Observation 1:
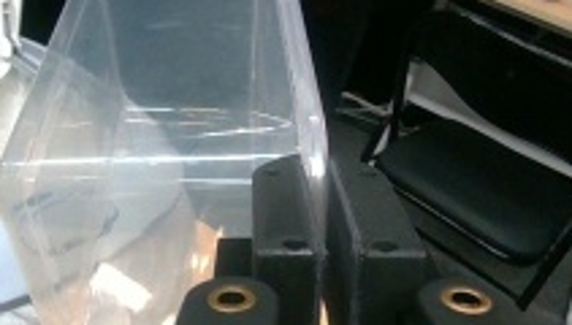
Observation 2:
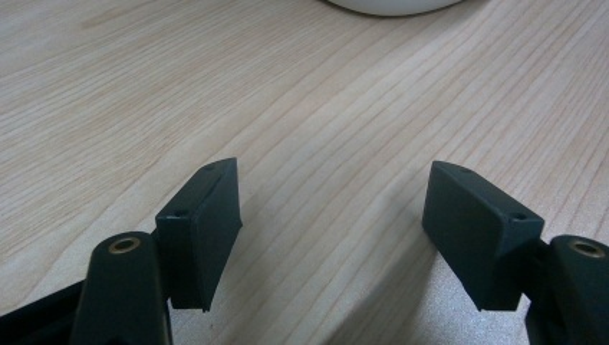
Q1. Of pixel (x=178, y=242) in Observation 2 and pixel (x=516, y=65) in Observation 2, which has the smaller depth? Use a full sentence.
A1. Comparing how far pixel (x=178, y=242) in Observation 2 and pixel (x=516, y=65) in Observation 2 are from the camera, the nearer is pixel (x=178, y=242) in Observation 2.

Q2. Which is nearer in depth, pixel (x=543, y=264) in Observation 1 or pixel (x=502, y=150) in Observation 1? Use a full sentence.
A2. From the camera's viewpoint, the closer of pixel (x=543, y=264) in Observation 1 and pixel (x=502, y=150) in Observation 1 is pixel (x=543, y=264) in Observation 1.

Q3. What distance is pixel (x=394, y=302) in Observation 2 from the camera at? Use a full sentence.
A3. The depth at pixel (x=394, y=302) in Observation 2 is 98 millimeters.

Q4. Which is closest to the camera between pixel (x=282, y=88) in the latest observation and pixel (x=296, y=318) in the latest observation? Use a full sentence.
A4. The nearer to the camera, of pixel (x=282, y=88) in the latest observation and pixel (x=296, y=318) in the latest observation, is pixel (x=296, y=318) in the latest observation.

